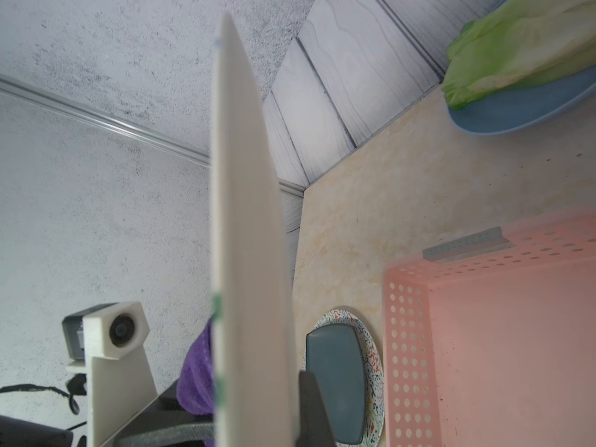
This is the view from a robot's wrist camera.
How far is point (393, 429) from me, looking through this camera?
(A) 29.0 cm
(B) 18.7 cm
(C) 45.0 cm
A
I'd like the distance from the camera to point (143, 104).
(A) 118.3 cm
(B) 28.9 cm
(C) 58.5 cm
C
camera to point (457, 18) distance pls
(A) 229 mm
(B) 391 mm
B
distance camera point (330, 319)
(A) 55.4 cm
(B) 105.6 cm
A
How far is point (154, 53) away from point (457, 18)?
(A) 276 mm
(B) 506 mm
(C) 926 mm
B
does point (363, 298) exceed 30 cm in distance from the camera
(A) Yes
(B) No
A
